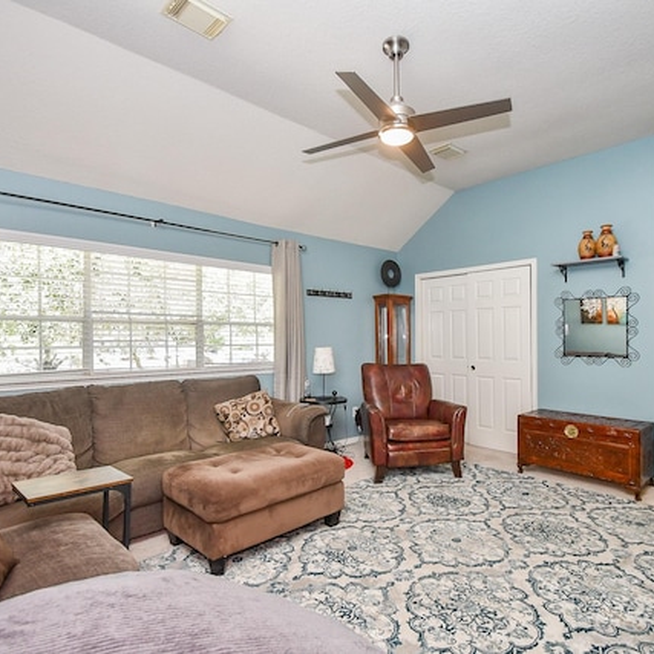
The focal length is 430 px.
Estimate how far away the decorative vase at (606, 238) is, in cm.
388.9
